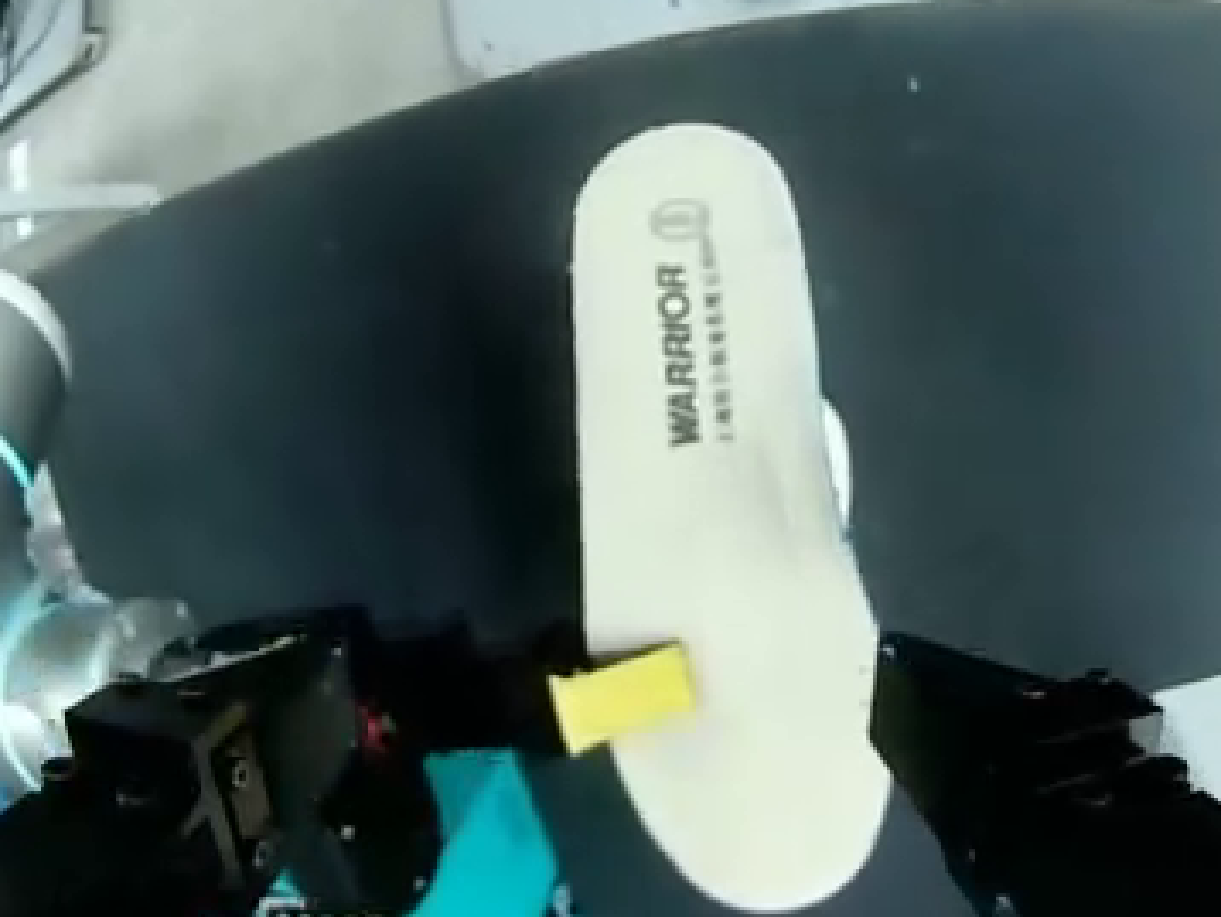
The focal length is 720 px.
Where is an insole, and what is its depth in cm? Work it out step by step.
Pixel: (724, 444)
Edges: (583, 546), (838, 497)
Apparent size = √((838 − 583)² + (546 − 497)²) = 260 px
True size ≈ 7.1 cm
Depth = focal length × true size / apparent size = 720 × 7.1 / 260 = 19.7 cm
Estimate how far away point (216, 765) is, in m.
0.065
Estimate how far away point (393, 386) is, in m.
0.374
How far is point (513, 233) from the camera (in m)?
0.338
